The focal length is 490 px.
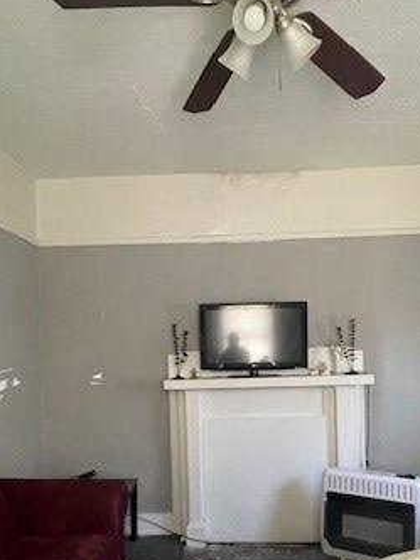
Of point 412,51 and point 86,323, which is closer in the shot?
point 412,51

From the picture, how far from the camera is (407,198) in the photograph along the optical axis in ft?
11.9

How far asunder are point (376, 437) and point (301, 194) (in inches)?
72.1

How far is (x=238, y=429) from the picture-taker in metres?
3.30

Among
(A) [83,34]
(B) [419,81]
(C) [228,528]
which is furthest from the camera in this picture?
(C) [228,528]

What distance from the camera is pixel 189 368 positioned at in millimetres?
3480

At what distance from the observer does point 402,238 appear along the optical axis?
3.60m

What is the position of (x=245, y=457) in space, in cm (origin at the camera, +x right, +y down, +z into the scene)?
(25, 125, 326)

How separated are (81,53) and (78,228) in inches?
63.2

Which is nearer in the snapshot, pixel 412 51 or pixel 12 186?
pixel 412 51

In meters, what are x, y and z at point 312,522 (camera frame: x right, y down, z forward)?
(0.71, 1.67, 3.16)

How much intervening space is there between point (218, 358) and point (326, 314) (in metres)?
0.84

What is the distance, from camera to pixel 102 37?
2201 mm

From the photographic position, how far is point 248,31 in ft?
5.30

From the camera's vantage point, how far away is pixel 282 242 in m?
3.65

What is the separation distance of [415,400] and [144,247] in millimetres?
2262

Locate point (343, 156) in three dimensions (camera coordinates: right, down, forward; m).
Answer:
(0.89, -0.79, 3.47)

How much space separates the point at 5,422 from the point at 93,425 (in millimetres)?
668

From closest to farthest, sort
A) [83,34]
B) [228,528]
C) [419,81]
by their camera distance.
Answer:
[83,34] → [419,81] → [228,528]

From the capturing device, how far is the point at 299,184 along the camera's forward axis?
3.69m

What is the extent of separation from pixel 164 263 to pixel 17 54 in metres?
1.66

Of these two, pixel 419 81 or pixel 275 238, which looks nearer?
pixel 419 81

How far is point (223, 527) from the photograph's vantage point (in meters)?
3.19
